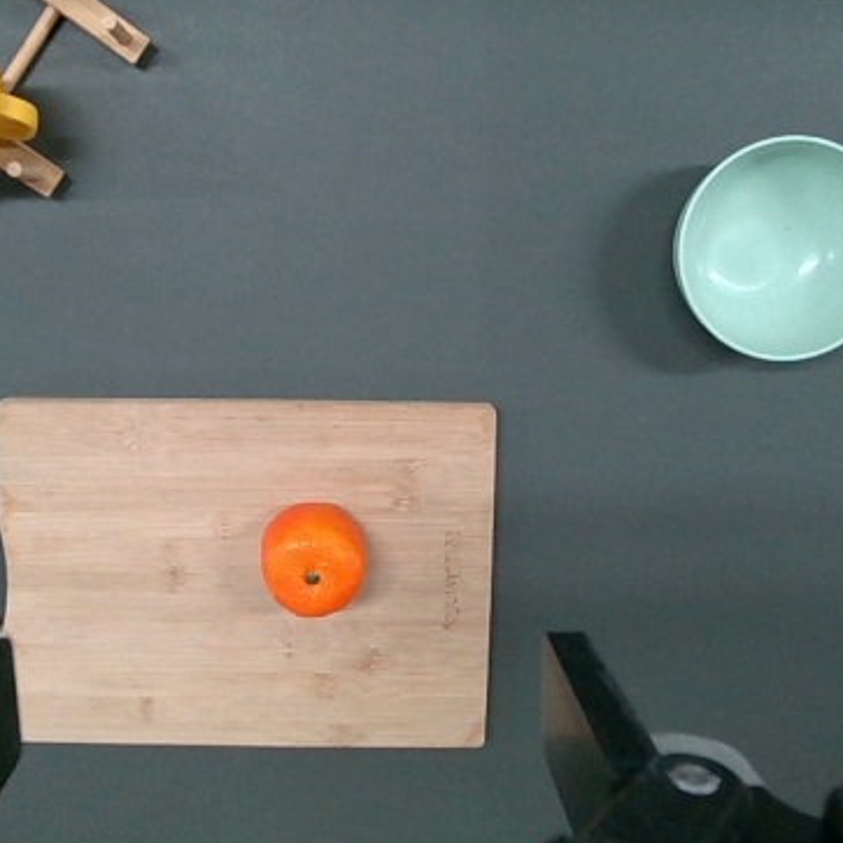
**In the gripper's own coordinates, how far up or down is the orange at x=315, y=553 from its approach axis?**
9.3 centimetres down

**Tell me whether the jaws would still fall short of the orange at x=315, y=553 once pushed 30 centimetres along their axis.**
yep

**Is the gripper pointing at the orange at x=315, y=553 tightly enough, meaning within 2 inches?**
nope

